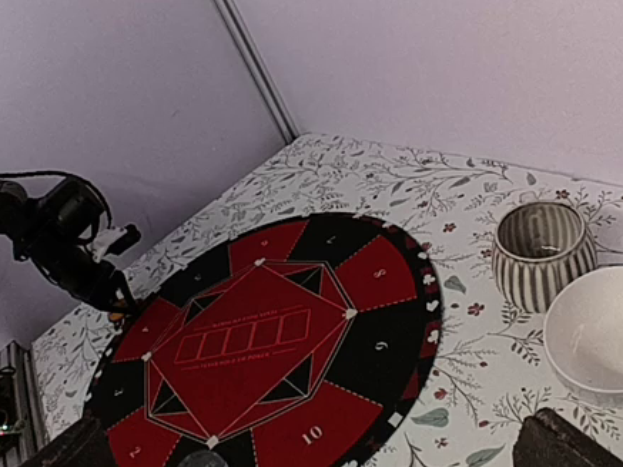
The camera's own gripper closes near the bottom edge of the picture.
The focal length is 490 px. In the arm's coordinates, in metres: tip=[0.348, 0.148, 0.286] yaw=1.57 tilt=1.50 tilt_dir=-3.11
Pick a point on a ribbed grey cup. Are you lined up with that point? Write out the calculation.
Ribbed grey cup: at (542, 241)
Going straight down, the gripper lands: below the image
Gap right in the image ≈ 0.146 m
Gap up in the image ≈ 0.303 m
Image right, in the arm's axes = (cos(yaw), sin(yaw)) = (cos(1.57), sin(1.57)) = (0.001, 1.000)
Image up, in the arm's axes = (-sin(yaw), cos(yaw)) = (-1.000, 0.001)
Move = gap right × image right + gap up × image up = 0.146 × (0.001, 1.000) + 0.303 × (-1.000, 0.001) = (-0.303, 0.146) m
Target = tip + move = (0.348, 0.148) + (-0.303, 0.146) = (0.045, 0.294) m
Length of the move = √((-0.303)² + 0.146²) = 0.336 m
Lined up (within 0.02 m)? 0.336 ≥ 0.02, so no
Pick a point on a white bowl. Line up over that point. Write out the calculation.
White bowl: at (618, 329)
Going straight down, the gripper lands: below the image
Gap right in the image ≈ 0.163 m
Gap up in the image ≈ 0.176 m
Image right, in the arm's axes = (cos(yaw), sin(yaw)) = (cos(1.57), sin(1.57)) = (0.001, 1.000)
Image up, in the arm's axes = (-sin(yaw), cos(yaw)) = (-1.000, 0.001)
Move = gap right × image right + gap up × image up = 0.163 × (0.001, 1.000) + 0.176 × (-1.000, 0.001) = (-0.176, 0.163) m
Target = tip + move = (0.348, 0.148) + (-0.176, 0.163) = (0.172, 0.311) m
Length of the move = √((-0.176)² + 0.163²) = 0.240 m
Lined up before moving (within 0.02 m)? 0.240 ≥ 0.02, so no
